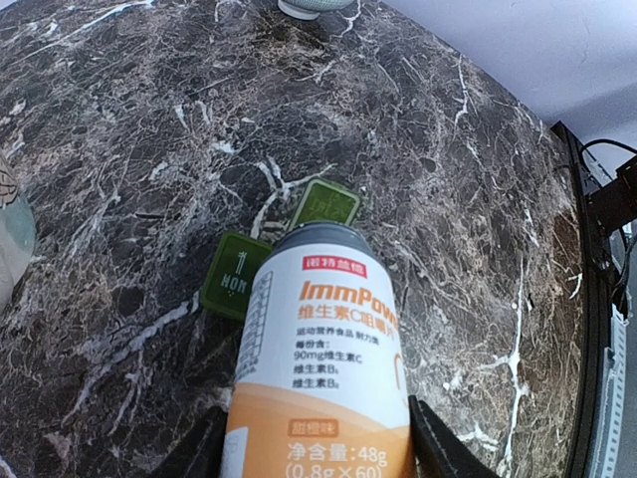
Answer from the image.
**Question:** From point (176, 428), how far is the tilted orange-and-white plastic pill bottle at (323, 338) (mm)? Tell me briefly.
**Answer:** distance from point (176, 428) to the tilted orange-and-white plastic pill bottle at (323, 338) is roughly 111 millimetres

**Question:** From point (328, 338), how far is point (575, 310) (mm)? Tell me briefly.
**Answer:** distance from point (328, 338) to point (575, 310) is roughly 342 millimetres

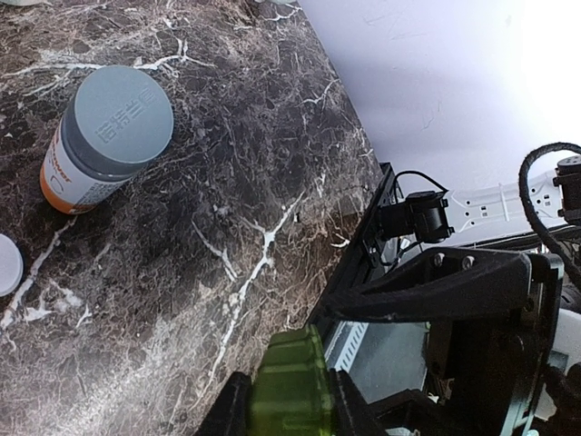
**Question:** From the box at (290, 363), how far is point (337, 349) (mm)? Tell me briefly.
**Answer:** distance from the box at (290, 363) to point (337, 349) is roughly 335 millimetres

**Question:** From point (448, 392), how far is point (145, 272) (mm)? Tell me briefly.
**Answer:** distance from point (448, 392) to point (145, 272) is roughly 220 millimetres

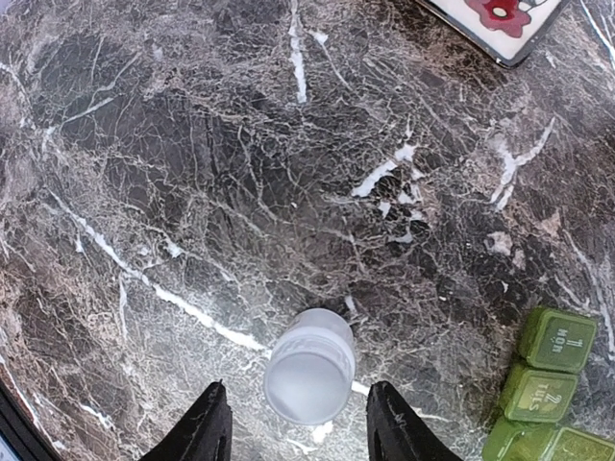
**Question:** From the square floral ceramic plate at (492, 16), how far is point (231, 261) (mm)? Tell me briefly.
**Answer:** distance from the square floral ceramic plate at (492, 16) to point (231, 261) is roughly 196 millimetres

**Question:** From the tabletop at (192, 173), how far is the white bottle at (309, 366) (mm)? Tell me briefly.
**Answer:** distance from the tabletop at (192, 173) to the white bottle at (309, 366) is roughly 115 millimetres

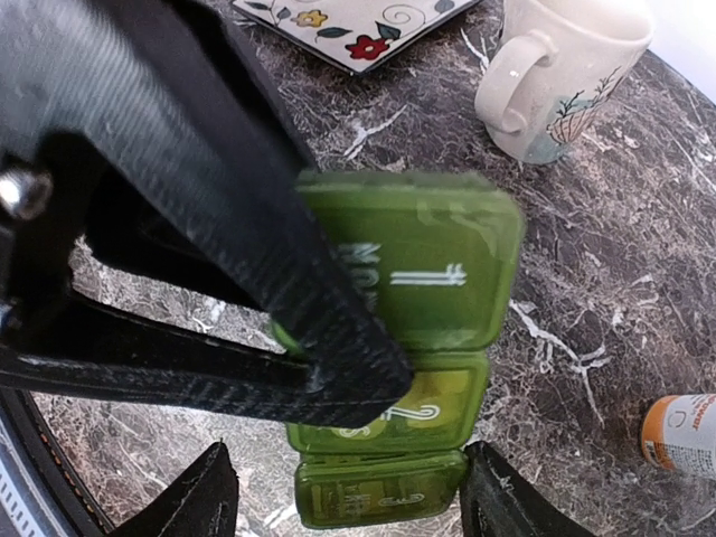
**Question:** From the flowered plate at (347, 17), how far is point (506, 454) (mm)? Tell me briefly.
**Answer:** distance from the flowered plate at (347, 17) to point (506, 454) is roughly 396 millimetres

**Question:** From point (106, 148), how far is the green pill box at (431, 280) (mm)? Tell me briefly.
**Answer:** distance from point (106, 148) to the green pill box at (431, 280) is roughly 47 millimetres

